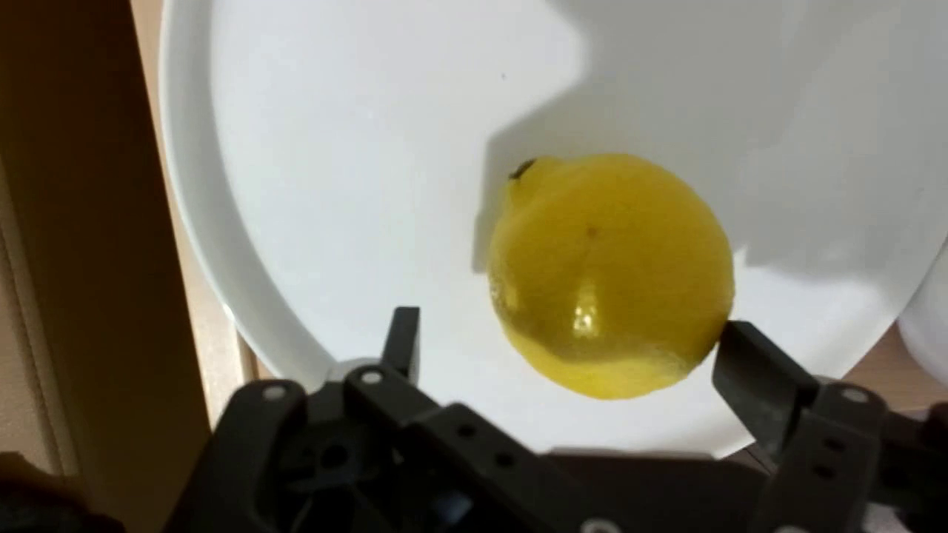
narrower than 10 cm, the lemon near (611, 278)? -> Yes.
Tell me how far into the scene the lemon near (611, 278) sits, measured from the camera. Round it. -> Approximately 14 cm.
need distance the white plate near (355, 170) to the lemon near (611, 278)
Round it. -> Approximately 9 cm.
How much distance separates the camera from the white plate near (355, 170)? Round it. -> Approximately 17 cm.
